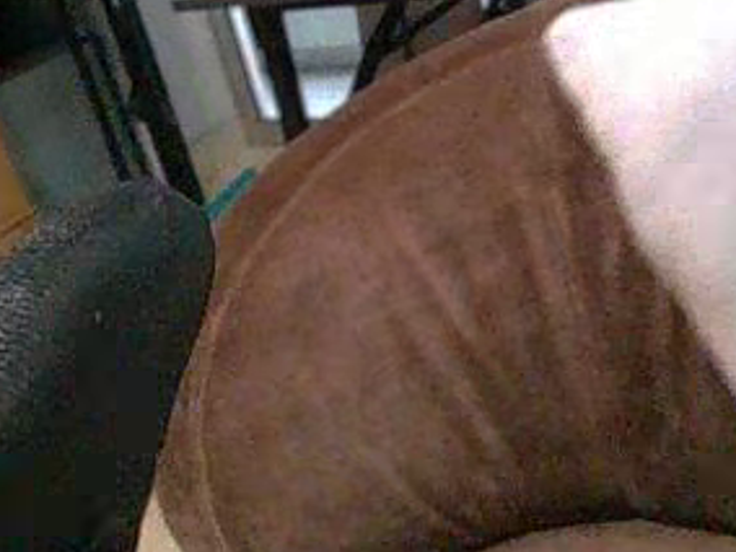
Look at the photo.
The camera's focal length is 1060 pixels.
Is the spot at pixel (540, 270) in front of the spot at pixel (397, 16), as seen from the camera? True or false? True.
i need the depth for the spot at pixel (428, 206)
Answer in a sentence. The spot at pixel (428, 206) lies at roughly 69.3 centimetres from the camera.
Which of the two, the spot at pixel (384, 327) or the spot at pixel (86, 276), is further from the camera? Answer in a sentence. Of the spot at pixel (384, 327) and the spot at pixel (86, 276), the camera is farther from the spot at pixel (384, 327).
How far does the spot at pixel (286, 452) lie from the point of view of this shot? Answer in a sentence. Measured from the camera, the spot at pixel (286, 452) is 68.7 centimetres away.
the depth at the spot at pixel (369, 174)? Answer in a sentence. The camera is separated from the spot at pixel (369, 174) by 70.0 centimetres.
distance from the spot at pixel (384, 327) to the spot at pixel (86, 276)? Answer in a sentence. The Euclidean distance from the spot at pixel (384, 327) to the spot at pixel (86, 276) measures 61.6 centimetres.
